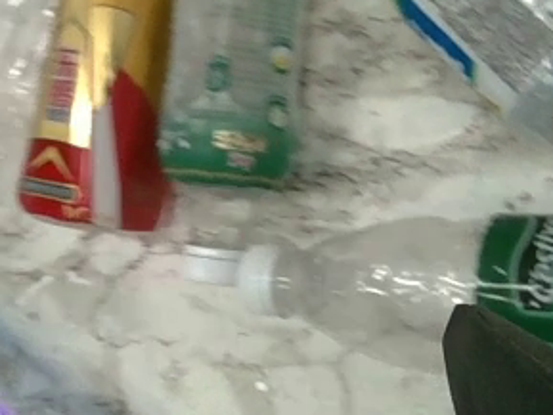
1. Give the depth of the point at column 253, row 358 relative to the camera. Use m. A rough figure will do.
about 0.41 m
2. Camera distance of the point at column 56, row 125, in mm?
about 393 mm
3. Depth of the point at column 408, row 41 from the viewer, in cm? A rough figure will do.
about 38 cm
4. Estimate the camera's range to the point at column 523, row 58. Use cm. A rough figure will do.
about 30 cm
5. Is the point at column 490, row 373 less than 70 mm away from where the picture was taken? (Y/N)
N
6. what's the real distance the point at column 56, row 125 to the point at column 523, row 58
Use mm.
about 216 mm
